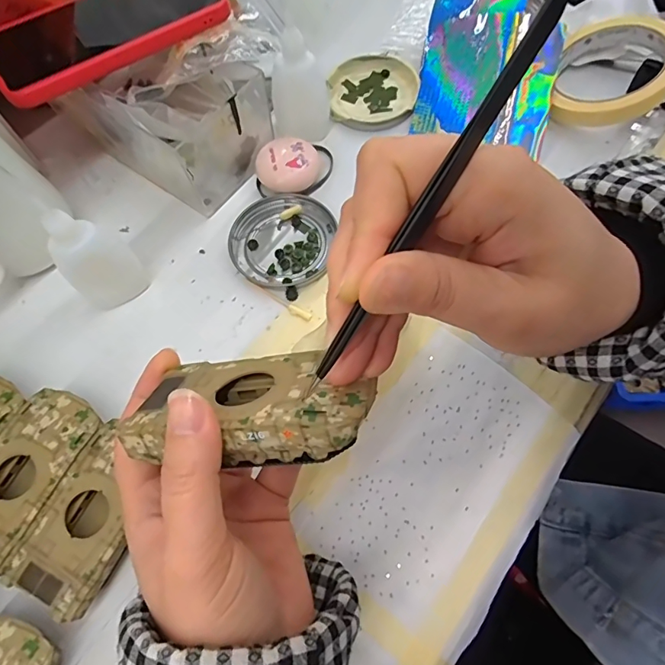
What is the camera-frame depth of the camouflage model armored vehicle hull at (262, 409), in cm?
17.8
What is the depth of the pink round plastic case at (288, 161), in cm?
34.8
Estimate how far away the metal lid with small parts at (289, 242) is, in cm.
33.3
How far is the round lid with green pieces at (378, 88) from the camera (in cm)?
38.6
